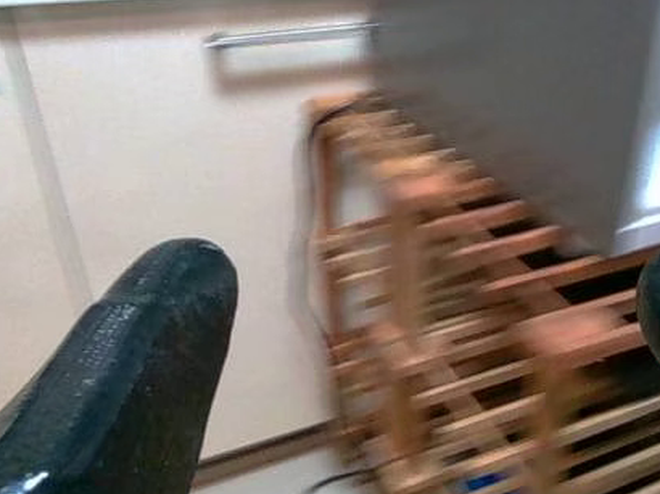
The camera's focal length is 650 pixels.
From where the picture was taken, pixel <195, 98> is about 73 cm away.
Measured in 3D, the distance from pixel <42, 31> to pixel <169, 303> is 66 cm.
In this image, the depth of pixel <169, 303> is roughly 8 cm.
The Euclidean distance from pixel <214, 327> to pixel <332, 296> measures 79 cm.
